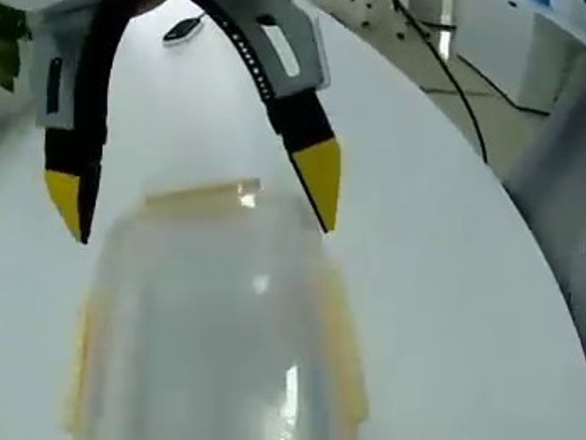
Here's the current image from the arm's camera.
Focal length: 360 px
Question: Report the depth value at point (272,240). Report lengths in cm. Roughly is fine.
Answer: 25 centimeters

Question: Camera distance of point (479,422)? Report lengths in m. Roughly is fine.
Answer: 0.16 meters

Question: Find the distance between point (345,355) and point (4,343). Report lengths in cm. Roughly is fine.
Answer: 25 centimeters

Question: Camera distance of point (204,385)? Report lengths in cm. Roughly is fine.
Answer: 18 centimeters

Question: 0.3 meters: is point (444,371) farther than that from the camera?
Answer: no

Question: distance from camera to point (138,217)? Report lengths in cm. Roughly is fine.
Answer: 27 centimeters

